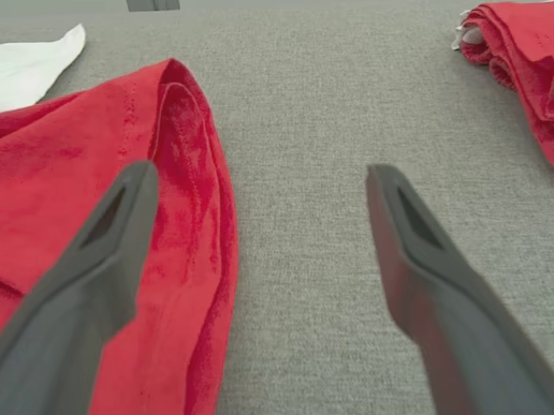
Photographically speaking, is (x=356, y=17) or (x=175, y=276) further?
(x=356, y=17)

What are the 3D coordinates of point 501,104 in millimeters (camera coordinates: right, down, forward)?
(120, -55, 287)

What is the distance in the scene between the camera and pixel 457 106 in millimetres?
287

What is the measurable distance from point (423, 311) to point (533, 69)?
20.2cm

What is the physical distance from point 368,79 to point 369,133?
0.052m

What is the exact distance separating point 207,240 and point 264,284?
2.8 centimetres

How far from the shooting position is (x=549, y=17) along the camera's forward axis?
0.269 metres

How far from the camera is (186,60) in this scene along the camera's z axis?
33.4 cm

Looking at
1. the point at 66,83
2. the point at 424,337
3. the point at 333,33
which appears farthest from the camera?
the point at 333,33

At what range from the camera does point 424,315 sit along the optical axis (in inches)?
3.29

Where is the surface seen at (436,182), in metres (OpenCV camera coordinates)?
(0.072, -0.012, 0.246)

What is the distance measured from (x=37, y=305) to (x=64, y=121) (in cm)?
17.6

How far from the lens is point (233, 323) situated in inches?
7.86

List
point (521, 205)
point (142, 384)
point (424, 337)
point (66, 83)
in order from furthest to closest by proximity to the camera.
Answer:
1. point (66, 83)
2. point (521, 205)
3. point (142, 384)
4. point (424, 337)

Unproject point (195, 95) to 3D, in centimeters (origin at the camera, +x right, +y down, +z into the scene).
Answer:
(-3.9, -5.4, 25.2)

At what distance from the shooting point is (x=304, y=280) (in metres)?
0.211

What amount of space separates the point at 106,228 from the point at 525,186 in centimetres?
20.7

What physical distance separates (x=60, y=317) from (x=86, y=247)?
1.5cm

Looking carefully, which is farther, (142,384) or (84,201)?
(84,201)

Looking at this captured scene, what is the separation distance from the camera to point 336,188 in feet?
0.801

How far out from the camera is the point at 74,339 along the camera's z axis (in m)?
0.072

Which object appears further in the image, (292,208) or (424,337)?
(292,208)

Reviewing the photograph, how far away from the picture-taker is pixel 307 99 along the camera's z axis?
0.296m
